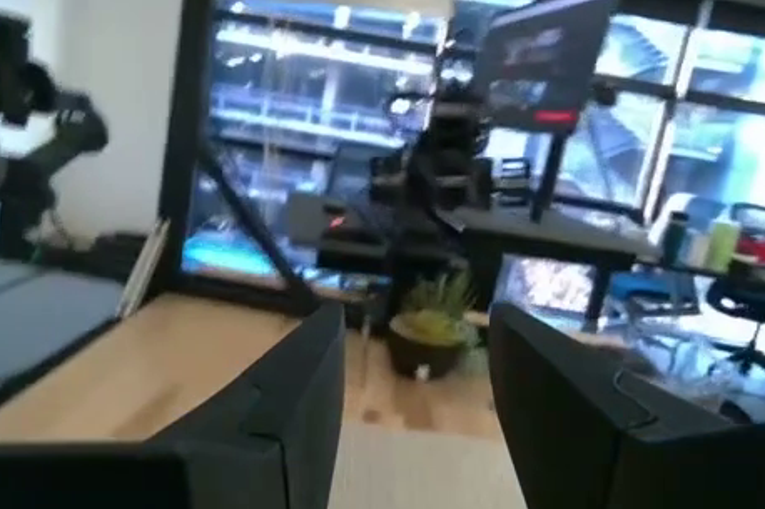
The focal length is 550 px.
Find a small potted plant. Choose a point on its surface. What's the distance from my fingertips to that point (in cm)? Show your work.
Where the fingertips would meet: pixel (415, 325), depth ≈ 10.9 cm
Small potted plant: pixel (431, 337), depth ≈ 64.8 cm
Ahead = object depth - fingertip depth = 64.8 - 10.9 = 53.9 cm
Right of the fingertips ≈ 7.2 cm
Down from the fingertips ≈ 10.7 cm
Total distance = √(ahead² + right² + down²) = √(53.9² + 7.2² + 10.7²) = 55.4 cm
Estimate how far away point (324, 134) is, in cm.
331.8
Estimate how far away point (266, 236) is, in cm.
81.2
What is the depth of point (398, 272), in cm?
75.6
